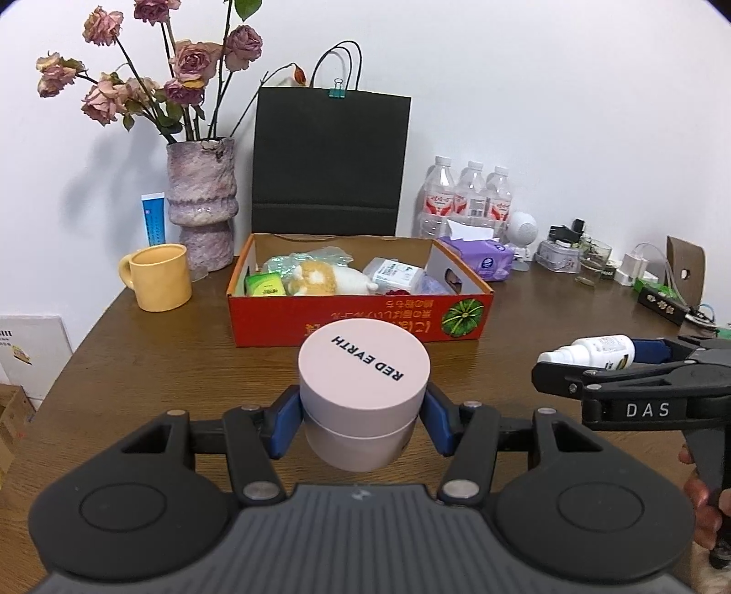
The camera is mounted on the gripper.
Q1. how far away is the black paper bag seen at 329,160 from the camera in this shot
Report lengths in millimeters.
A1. Around 524 mm

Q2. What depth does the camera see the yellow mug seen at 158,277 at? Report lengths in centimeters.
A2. Around 42 cm

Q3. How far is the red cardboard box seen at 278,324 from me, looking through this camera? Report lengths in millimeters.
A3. Around 386 mm

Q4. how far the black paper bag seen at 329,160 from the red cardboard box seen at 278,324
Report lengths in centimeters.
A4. Around 30 cm

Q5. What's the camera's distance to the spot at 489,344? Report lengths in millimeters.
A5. Around 452 mm

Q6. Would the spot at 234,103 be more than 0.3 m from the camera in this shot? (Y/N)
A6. Y

